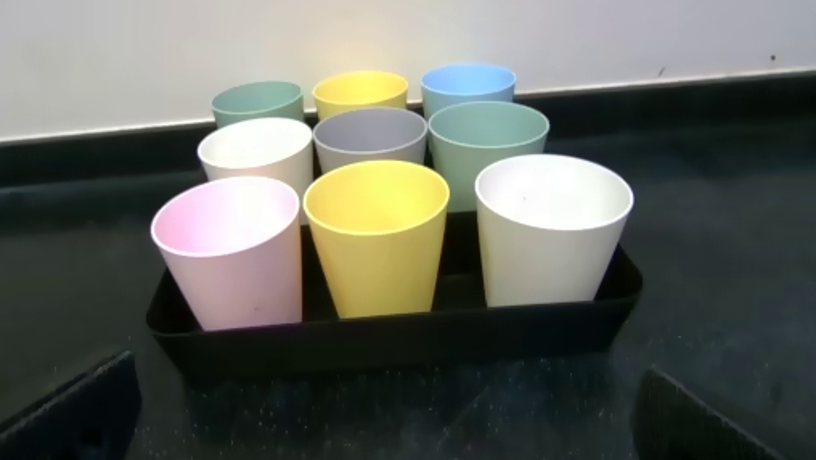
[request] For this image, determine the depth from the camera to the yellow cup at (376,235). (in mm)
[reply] 236 millimeters
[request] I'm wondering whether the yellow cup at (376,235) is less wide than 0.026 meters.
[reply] no
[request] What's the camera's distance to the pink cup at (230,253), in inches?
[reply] 9.4 inches
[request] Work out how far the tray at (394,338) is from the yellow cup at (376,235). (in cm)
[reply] 6.1 centimeters
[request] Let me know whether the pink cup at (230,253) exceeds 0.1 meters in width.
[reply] no
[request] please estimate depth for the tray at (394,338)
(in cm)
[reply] 26.6 centimeters
